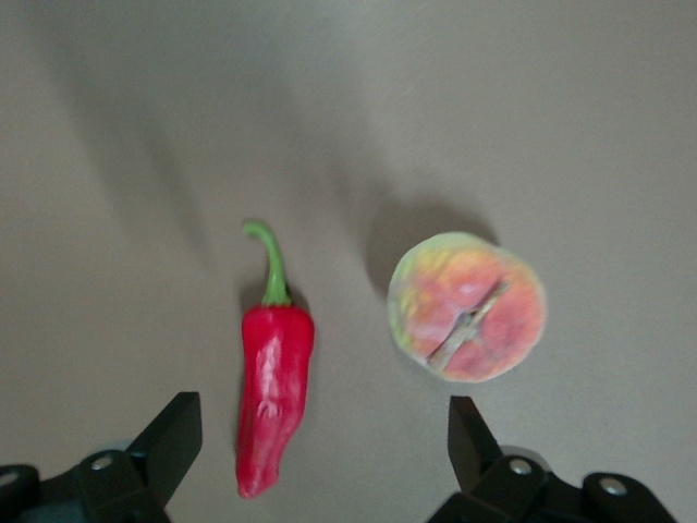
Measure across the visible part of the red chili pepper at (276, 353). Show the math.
Actual span ≈ 14.1 cm
Edges: (272, 486), (280, 251)
Span in the image = √((280 - 272)² + (486 - 251)²) = 235 px
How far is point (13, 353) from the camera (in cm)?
25.9
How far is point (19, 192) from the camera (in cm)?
24.0
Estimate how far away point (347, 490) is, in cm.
28.0
